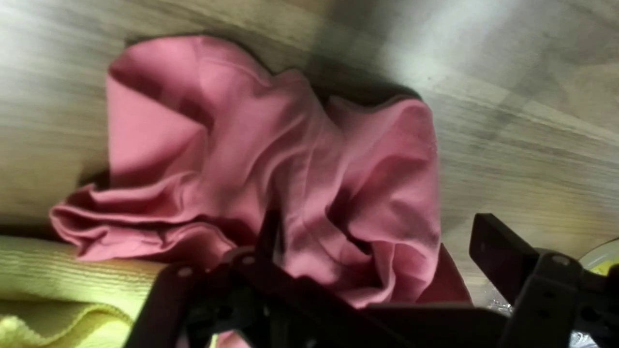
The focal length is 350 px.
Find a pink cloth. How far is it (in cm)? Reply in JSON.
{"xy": [230, 146], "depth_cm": 13.5}
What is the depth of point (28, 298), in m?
0.149
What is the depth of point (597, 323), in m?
0.112
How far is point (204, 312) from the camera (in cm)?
10.5
